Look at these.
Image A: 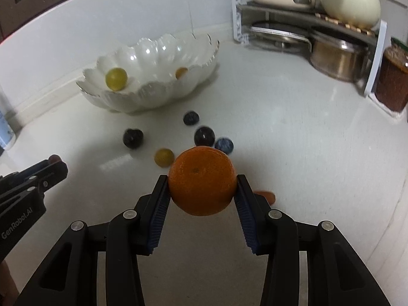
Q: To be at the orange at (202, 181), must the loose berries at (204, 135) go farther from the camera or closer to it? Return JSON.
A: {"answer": "closer"}
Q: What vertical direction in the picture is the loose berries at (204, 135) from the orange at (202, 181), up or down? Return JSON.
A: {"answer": "up"}
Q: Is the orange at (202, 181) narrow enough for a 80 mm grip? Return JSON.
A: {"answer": true}
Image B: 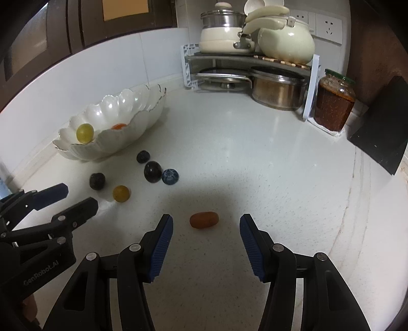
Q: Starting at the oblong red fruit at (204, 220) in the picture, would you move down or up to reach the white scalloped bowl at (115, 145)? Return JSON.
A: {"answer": "up"}
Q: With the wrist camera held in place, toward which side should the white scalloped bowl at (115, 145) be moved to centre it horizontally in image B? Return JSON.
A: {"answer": "right"}
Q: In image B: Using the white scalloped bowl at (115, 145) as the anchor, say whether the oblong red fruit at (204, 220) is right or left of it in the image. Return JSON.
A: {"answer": "right"}
